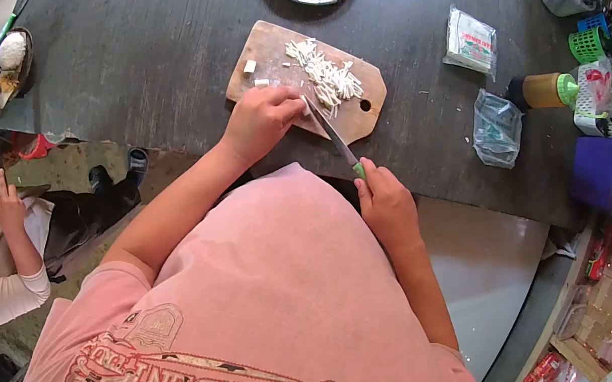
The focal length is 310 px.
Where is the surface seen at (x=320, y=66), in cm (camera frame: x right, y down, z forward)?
(3.0, -22.2, 52.2)

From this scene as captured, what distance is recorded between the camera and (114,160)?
1464mm

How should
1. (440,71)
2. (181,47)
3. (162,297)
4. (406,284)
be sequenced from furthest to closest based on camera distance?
1. (440,71)
2. (181,47)
3. (406,284)
4. (162,297)

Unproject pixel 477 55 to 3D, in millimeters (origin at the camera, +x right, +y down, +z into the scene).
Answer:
(362, -277, 524)

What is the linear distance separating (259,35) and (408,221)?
0.403 m

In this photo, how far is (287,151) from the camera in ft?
1.845

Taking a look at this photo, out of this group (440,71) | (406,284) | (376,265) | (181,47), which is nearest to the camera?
(376,265)

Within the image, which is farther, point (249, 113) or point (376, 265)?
point (249, 113)

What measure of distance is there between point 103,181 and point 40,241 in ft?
3.001

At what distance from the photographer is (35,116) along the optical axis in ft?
1.626

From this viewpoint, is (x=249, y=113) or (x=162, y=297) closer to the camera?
(x=162, y=297)

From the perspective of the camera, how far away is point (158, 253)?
400 mm

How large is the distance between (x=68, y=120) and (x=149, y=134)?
0.216 meters

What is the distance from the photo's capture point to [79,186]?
141.6 cm

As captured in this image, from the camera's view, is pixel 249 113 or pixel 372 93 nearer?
pixel 249 113

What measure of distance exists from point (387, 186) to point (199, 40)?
42.5 centimetres

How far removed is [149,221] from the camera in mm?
407

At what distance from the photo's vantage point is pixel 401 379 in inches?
8.90

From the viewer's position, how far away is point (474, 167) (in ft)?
2.020

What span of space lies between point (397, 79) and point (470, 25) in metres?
0.220

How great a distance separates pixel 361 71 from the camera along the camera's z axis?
0.536 meters

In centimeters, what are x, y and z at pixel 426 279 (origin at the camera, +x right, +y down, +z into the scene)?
(19.2, 13.5, 44.6)

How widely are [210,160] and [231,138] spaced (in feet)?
0.161
